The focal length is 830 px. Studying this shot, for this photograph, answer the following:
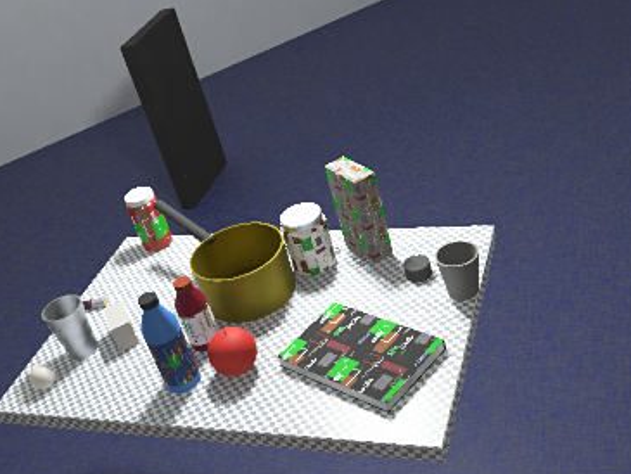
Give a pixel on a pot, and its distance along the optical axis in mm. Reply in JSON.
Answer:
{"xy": [237, 260], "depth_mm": 1540}

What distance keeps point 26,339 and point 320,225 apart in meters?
1.624

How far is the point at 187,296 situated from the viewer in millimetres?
1329

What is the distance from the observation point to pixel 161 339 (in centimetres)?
124.5

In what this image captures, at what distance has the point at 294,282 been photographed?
1.470m

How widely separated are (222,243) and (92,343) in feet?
0.960

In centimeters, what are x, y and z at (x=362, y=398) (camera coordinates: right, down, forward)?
(6.7, 23.4, 119.4)

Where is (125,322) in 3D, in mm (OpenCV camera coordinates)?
(-329, 149, 1415)

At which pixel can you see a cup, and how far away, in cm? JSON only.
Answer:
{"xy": [71, 326], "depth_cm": 139.3}

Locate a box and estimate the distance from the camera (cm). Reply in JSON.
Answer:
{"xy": [358, 208], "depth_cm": 141.5}

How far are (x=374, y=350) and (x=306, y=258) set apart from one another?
26.6cm

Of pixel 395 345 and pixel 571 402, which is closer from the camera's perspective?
pixel 395 345

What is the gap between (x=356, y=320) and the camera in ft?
4.327

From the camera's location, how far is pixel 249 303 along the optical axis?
1.396m

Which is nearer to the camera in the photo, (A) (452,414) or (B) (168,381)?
(A) (452,414)

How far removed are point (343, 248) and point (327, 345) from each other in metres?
0.289

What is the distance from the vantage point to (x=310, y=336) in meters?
1.314

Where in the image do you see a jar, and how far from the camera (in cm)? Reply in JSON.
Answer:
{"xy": [308, 239], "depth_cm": 143.6}

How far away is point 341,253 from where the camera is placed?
4.991 feet

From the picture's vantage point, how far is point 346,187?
4.646ft

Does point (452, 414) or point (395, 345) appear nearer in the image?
point (452, 414)
